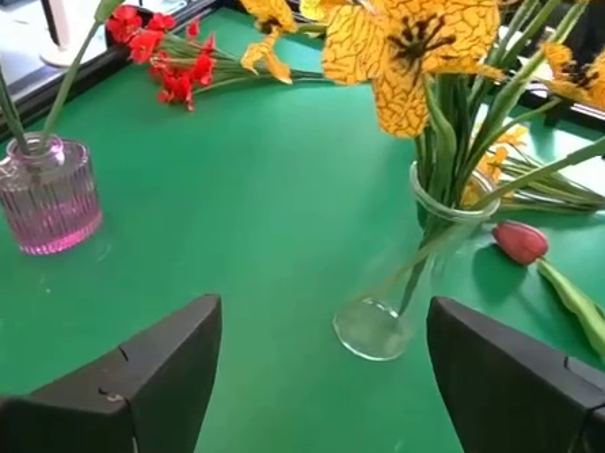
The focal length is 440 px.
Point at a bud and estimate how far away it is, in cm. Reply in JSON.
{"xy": [521, 239], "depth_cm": 37.6}
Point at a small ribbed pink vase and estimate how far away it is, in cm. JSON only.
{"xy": [42, 181], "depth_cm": 29.3}
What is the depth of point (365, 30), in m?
0.15
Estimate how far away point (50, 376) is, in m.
0.27
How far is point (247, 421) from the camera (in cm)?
26.9
